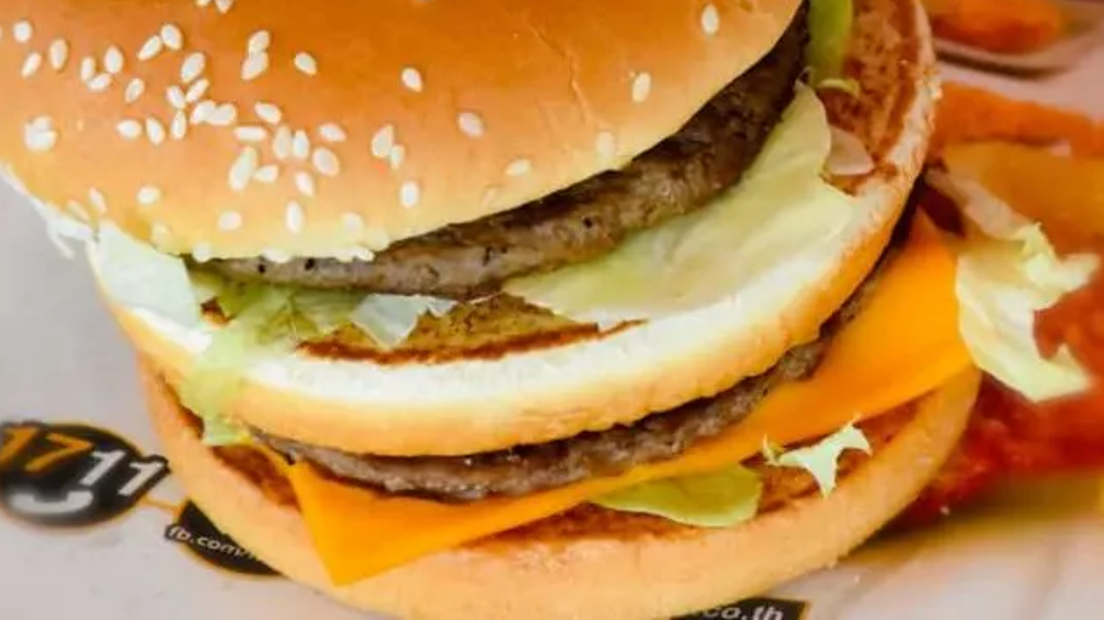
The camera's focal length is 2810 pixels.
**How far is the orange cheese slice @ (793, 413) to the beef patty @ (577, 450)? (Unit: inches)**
1.1

